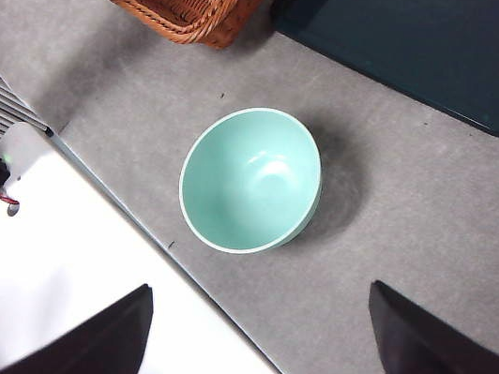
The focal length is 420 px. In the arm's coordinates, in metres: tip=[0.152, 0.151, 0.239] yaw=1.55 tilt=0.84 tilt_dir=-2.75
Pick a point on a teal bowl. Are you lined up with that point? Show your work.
Teal bowl: at (250, 180)
Where the gripper would land if lowered vertically: (381, 337)
Gap right in the picture ≈ -0.101 m
Gap up in the picture ≈ 0.135 m
Picture right, in the arm's axes = (cos(yaw), sin(yaw)) = (cos(1.55), sin(1.55)) = (0.021, 1.000)
Picture up, in the arm's axes = (-sin(yaw), cos(yaw)) = (-1.000, 0.021)
Move = gap right × picture right + gap up × picture up = -0.101 × (0.021, 1.000) + 0.135 × (-1.000, 0.021) = (-0.137, -0.098) m
Goal = tip + move = (0.152, 0.151) + (-0.137, -0.098) = (0.015, 0.053) m
Length of the move = √((-0.137)² + (-0.098)²) = 0.168 m
Lined up (within 0.02 m)? 0.168 ≥ 0.02, so no
